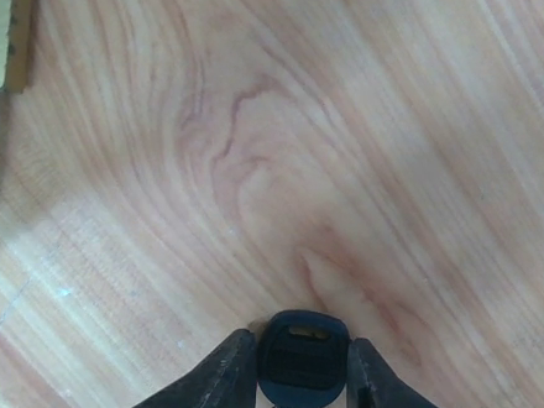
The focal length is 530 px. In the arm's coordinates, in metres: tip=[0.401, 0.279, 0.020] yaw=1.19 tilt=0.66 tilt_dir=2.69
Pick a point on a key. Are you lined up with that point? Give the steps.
Key: at (303, 344)
Spot straight below the gripper: (301, 344)
Error right in the image ≈ 0.001 m
Error up in the image ≈ 0.001 m
Image right, in the arm's axes = (cos(yaw), sin(yaw)) = (cos(1.19), sin(1.19)) = (0.372, 0.928)
Image up, in the arm's axes = (-sin(yaw), cos(yaw)) = (-0.928, 0.372)
Move = error right × image right + error up × image up = 0.001 × (0.372, 0.928) + 0.001 × (-0.928, 0.372) = (-0.001, 0.001) m
Goal = tip + move = (0.401, 0.279) + (-0.001, 0.001) = (0.400, 0.280) m
Length of the move = √((-0.001)² + 0.001²) = 0.001 m
Lined up (within 0.02 m)? 0.001 < 0.02, so yes
